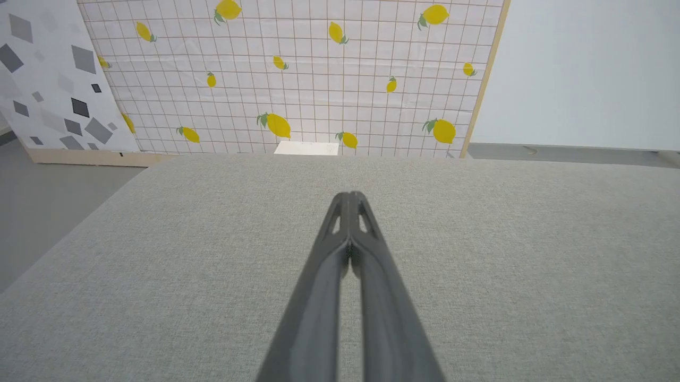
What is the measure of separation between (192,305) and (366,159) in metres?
0.310

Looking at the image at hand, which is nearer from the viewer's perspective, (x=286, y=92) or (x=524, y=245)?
(x=524, y=245)

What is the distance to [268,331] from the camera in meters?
0.202

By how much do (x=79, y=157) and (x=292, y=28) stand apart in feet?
3.687

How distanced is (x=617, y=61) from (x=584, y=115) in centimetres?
22.2

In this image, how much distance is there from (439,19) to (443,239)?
727 mm

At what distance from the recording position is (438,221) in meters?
0.300

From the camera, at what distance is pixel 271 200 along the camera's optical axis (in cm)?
33.7

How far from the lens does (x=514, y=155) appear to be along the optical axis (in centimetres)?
117.6

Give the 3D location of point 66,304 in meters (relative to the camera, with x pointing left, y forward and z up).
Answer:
(0.251, 0.223, -0.113)

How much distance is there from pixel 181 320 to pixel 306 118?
31.56 inches

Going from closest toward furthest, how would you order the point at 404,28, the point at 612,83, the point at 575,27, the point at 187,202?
1. the point at 187,202
2. the point at 404,28
3. the point at 575,27
4. the point at 612,83

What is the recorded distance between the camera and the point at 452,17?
0.735 m

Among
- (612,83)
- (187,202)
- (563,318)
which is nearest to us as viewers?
(563,318)

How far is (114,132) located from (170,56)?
17.77 inches

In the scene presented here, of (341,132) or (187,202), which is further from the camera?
(341,132)

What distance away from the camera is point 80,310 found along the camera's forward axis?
8.56 inches

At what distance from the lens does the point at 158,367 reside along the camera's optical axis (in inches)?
7.09

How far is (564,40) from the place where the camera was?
903 mm

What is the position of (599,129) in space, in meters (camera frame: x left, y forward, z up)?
(-1.141, 1.085, 0.230)

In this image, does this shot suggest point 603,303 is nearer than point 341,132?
Yes

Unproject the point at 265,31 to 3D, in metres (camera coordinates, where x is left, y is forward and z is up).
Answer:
(0.221, 0.775, 0.456)

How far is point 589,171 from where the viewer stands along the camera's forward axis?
1.365 ft
